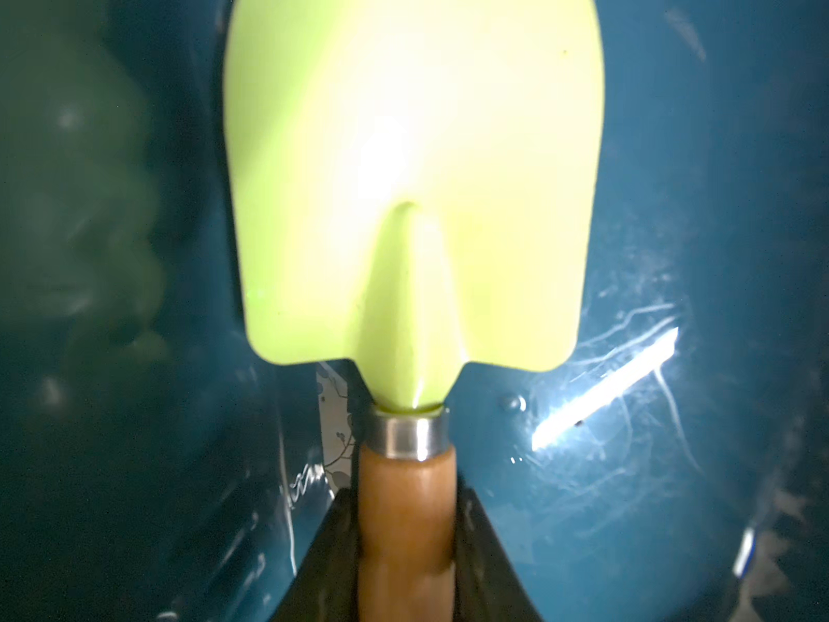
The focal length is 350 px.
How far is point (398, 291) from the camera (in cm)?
6.8
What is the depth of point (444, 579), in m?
0.072
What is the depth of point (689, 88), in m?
0.069
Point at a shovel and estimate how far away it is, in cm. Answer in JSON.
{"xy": [411, 188], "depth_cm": 6.6}
